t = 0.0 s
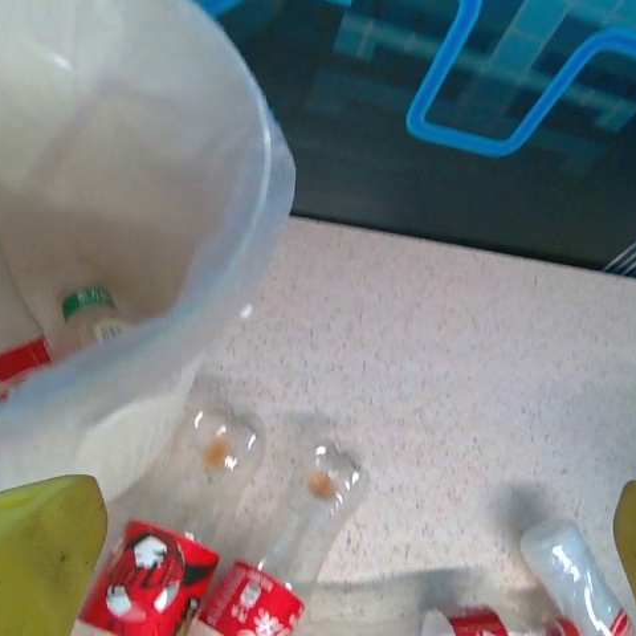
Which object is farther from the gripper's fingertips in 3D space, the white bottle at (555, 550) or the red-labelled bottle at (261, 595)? white bottle
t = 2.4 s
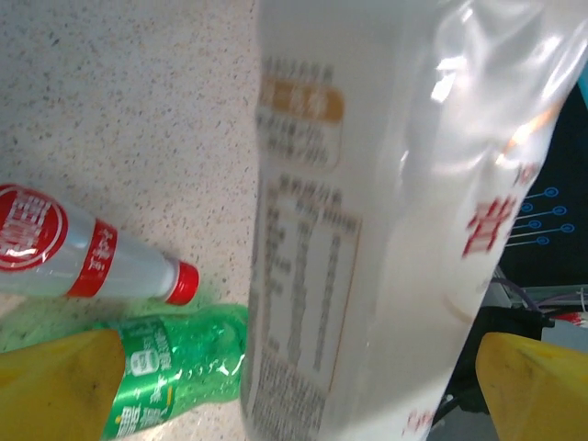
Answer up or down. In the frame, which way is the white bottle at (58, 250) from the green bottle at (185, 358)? up
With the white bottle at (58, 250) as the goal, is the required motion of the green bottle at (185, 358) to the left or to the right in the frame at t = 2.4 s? left
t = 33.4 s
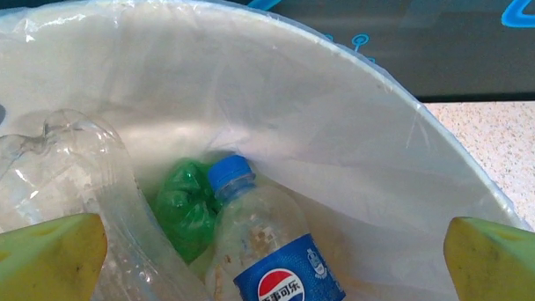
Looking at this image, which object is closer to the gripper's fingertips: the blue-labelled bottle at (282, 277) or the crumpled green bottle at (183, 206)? blue-labelled bottle
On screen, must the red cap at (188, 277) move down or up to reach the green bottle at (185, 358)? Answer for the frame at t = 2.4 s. down
